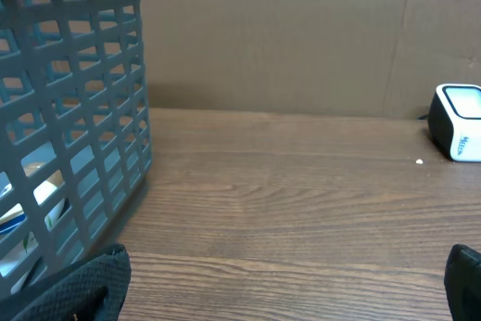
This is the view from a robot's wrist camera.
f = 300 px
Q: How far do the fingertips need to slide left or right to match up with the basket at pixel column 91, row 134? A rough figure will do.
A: 0.16 m left
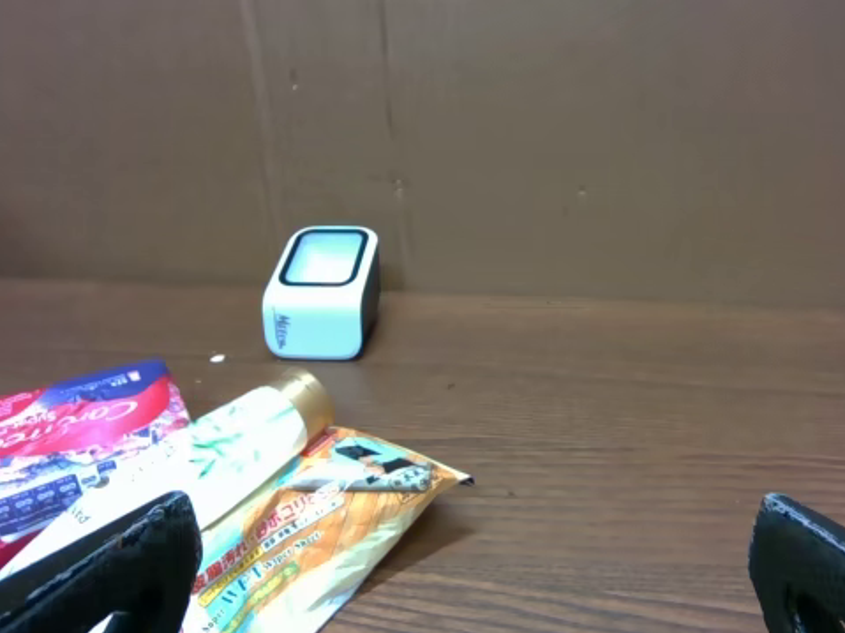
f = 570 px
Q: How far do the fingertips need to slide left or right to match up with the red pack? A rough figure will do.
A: 0.25 m left
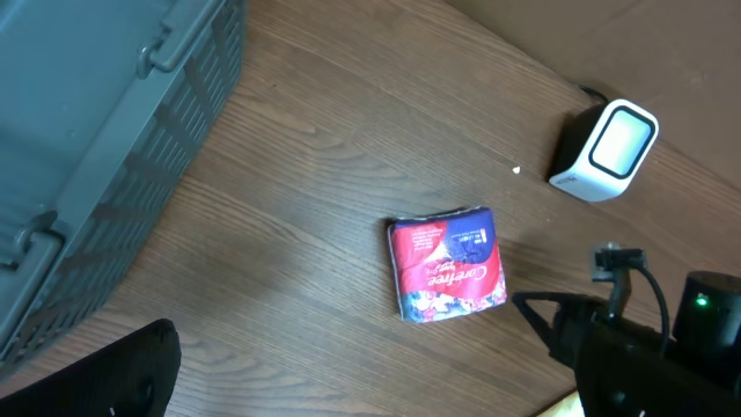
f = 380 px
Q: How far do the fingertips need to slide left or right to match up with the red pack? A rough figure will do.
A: 0.09 m right
